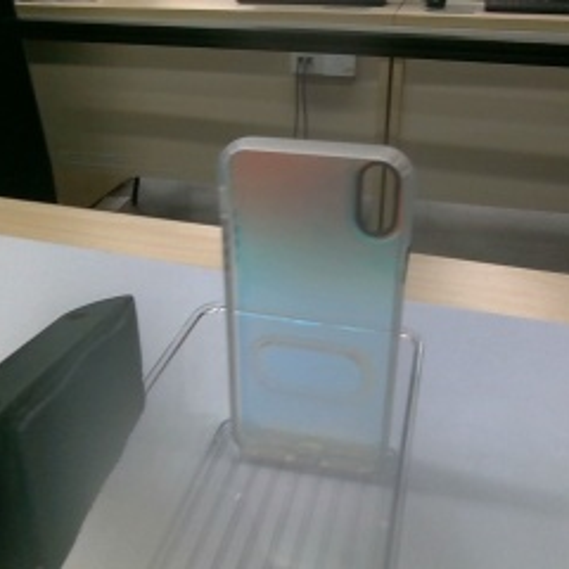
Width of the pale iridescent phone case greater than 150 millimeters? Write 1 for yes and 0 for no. 0
